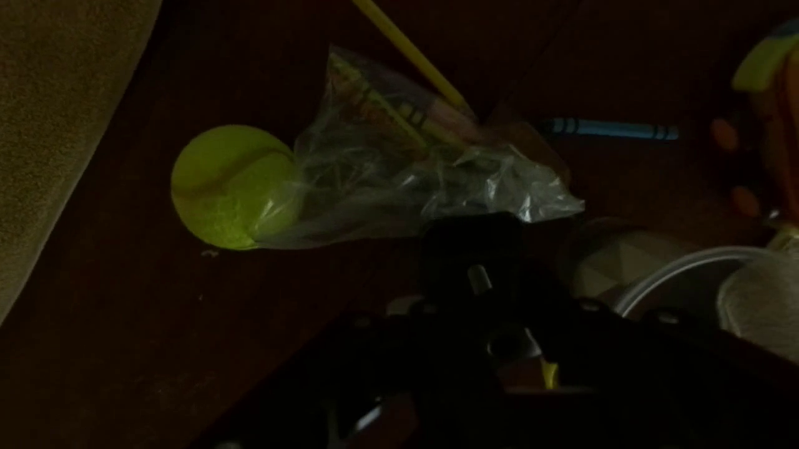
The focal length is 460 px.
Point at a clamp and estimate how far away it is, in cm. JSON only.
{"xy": [474, 239], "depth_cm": 19.6}
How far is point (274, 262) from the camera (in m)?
0.288
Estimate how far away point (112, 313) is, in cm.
29.8
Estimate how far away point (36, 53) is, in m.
0.235
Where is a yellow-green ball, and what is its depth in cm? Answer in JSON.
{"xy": [231, 188], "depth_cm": 21.4}
